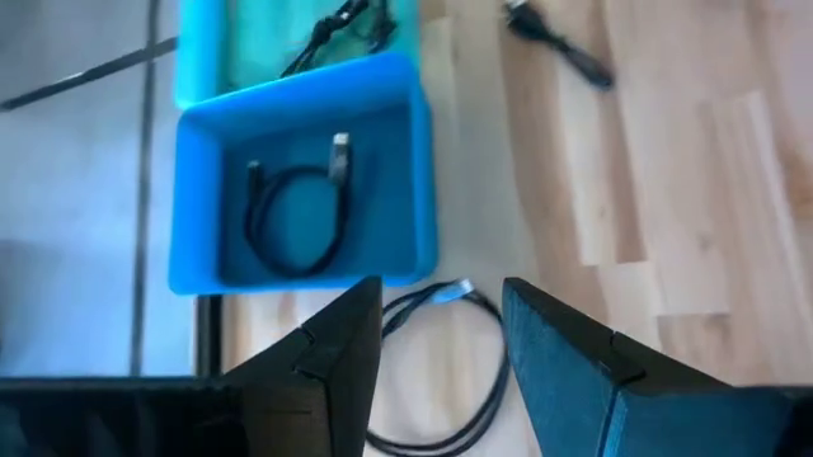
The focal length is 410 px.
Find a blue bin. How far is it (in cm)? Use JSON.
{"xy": [272, 122], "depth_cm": 42.9}
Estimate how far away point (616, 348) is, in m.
0.067
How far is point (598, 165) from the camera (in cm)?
32.5
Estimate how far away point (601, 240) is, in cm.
31.7
